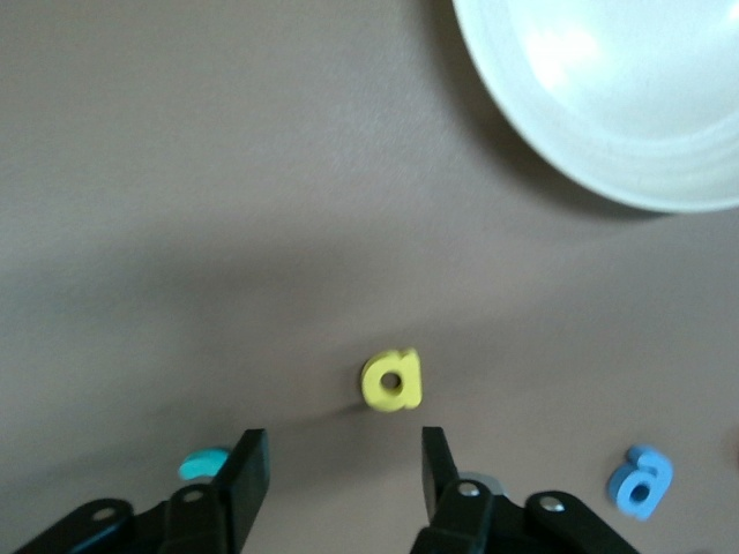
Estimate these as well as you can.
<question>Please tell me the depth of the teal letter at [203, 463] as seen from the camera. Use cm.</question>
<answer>19.2</answer>
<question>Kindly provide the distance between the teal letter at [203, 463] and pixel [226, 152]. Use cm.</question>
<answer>13.1</answer>
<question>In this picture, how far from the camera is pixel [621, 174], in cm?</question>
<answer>17.7</answer>
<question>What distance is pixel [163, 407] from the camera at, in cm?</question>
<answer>19.2</answer>
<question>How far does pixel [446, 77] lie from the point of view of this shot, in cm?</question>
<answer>18.0</answer>
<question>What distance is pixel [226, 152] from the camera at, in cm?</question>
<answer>17.6</answer>
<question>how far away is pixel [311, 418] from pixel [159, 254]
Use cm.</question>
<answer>9.5</answer>
